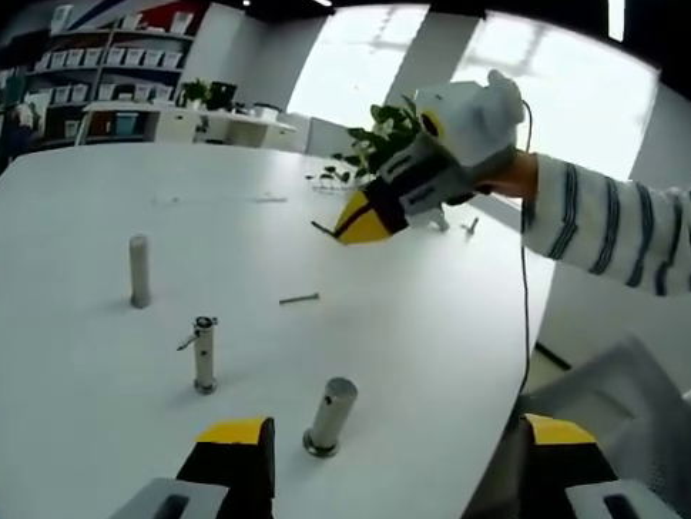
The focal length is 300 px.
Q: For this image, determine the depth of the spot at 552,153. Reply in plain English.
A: I'd estimate 1.90 m.
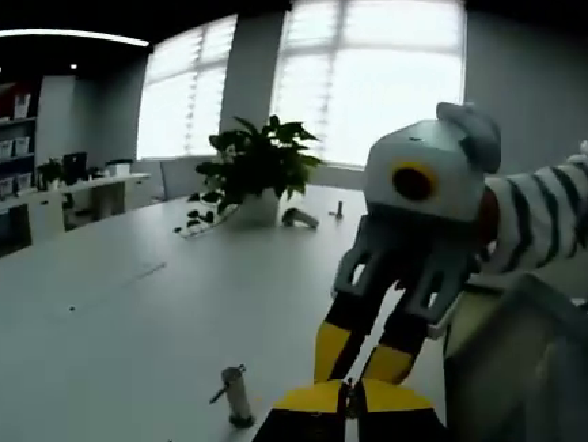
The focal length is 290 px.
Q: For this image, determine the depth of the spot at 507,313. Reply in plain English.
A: I'd estimate 0.25 m.
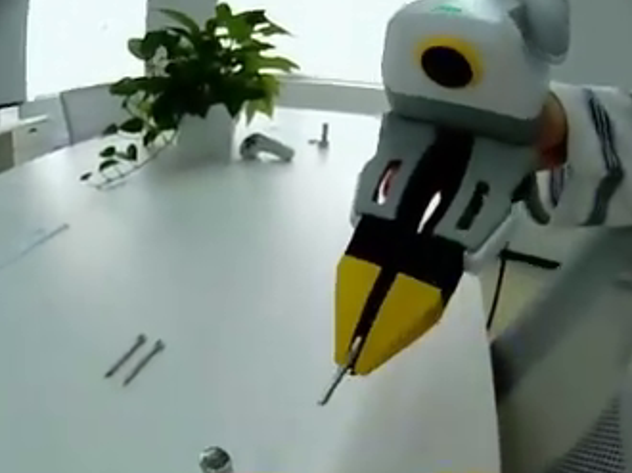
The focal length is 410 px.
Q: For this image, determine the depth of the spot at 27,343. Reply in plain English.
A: I'd estimate 0.29 m.
